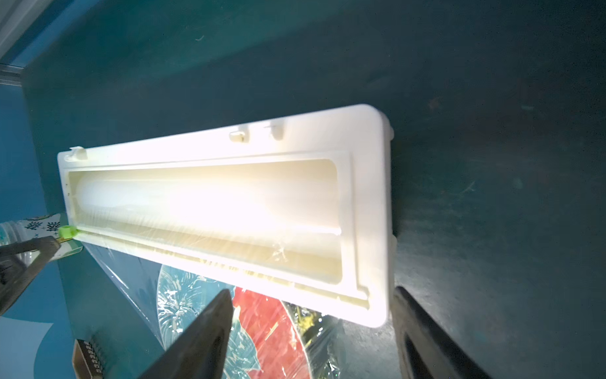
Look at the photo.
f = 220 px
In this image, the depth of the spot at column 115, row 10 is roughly 29 centimetres.
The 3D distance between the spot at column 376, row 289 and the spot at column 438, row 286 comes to 9 centimetres.
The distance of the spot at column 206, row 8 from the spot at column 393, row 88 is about 21 centimetres.
